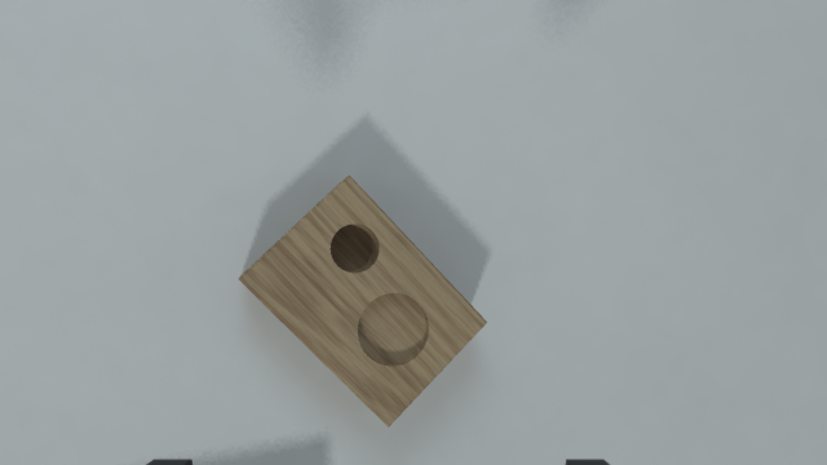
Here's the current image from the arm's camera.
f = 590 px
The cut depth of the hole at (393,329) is 0.3 cm.
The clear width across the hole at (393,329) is 2.2 cm.
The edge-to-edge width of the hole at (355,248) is 1.4 cm.
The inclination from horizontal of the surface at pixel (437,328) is 0 degrees.
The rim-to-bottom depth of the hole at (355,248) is 1.3 cm.
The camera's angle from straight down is 14 degrees.
